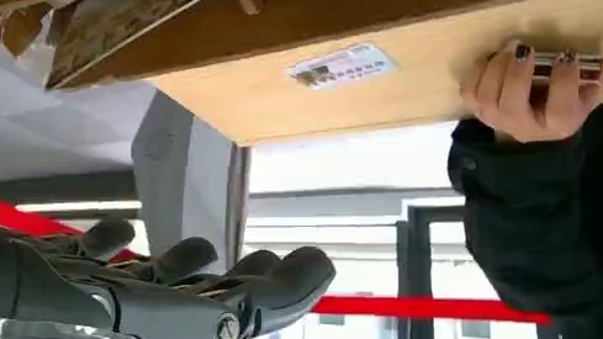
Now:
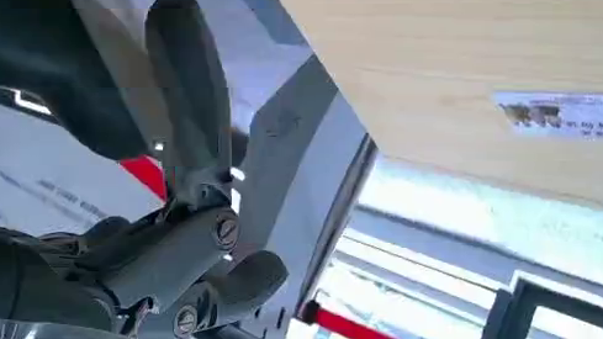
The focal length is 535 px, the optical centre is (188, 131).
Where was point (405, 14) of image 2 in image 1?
hidden
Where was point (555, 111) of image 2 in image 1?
[326, 69]
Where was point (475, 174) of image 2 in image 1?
[304, 132]
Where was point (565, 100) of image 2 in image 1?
[327, 59]
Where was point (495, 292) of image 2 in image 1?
[394, 226]
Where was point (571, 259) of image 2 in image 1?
[439, 174]
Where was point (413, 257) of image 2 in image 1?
[319, 221]
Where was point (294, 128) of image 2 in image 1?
[170, 145]
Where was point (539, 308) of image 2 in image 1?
[432, 225]
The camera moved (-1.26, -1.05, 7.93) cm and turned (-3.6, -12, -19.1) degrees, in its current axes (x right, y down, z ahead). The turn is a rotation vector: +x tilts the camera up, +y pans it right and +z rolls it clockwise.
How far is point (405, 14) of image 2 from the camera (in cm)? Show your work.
Same point in image 1: hidden, so can't triangulate
Estimated depth: about 33.9 cm
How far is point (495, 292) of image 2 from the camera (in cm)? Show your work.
Same point in image 1: (394, 226)
Lens distortion: small
Corrected for the turn = (394, 226) rotated by (3.6, 12, 19.1) degrees = (487, 287)
Parallax in x = 487 - 495 = -8 px, too small to triangulate
Estimated depth: about 316.1 cm
